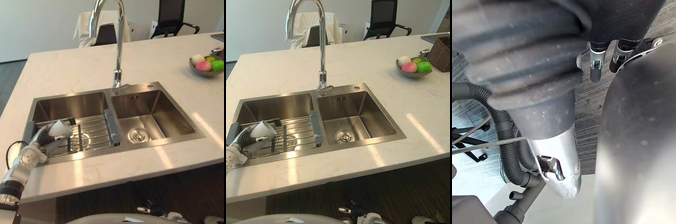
depth gap the point at (644, 55) vs the point at (568, 176):
26 mm
the point at (657, 128) distance from lens:
70 mm
range to the point at (555, 160):
58 mm
Euclidean the point at (568, 176)–the point at (555, 160):
13 mm
depth at the point at (672, 130):
66 mm
which nearer the point at (587, 113) vs the point at (555, 162):
the point at (555, 162)
the point at (657, 128) → the point at (644, 55) length:
50 mm
